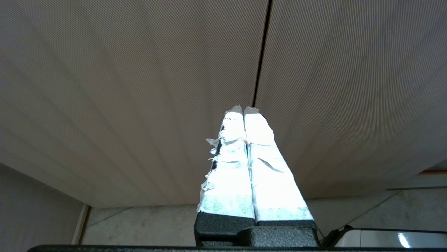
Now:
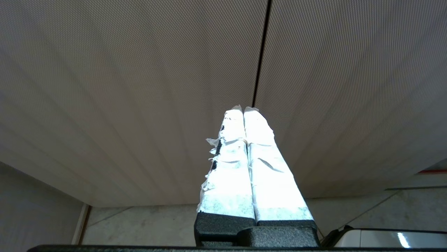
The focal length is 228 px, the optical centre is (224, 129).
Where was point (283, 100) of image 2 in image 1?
[283, 101]
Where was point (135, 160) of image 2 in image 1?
[135, 161]
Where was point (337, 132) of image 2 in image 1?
[338, 133]
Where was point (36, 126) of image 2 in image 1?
[35, 126]
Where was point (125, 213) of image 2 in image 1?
[125, 213]
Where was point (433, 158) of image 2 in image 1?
[434, 158]
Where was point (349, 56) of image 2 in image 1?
[350, 57]
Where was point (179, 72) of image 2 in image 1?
[179, 73]
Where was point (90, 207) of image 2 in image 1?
[90, 207]
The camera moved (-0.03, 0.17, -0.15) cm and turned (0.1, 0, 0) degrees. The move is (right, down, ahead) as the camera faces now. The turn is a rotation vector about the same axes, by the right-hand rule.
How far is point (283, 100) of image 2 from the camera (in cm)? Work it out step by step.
In image 1: (283, 101)
Lens distortion: small
Without the rotation = (283, 101) rotated by (-0.1, 0, 0) degrees = (283, 101)
Shift in y = 101 - 100 = 1 px, too small to triangulate
Estimated depth ~ 27.4 cm
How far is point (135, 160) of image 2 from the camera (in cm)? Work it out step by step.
In image 1: (135, 161)
Lens distortion: small
Without the rotation = (135, 161) rotated by (-0.1, 0, 0) degrees = (135, 161)
Shift in y = 161 - 160 = 1 px, too small to triangulate
Estimated depth ~ 40.7 cm
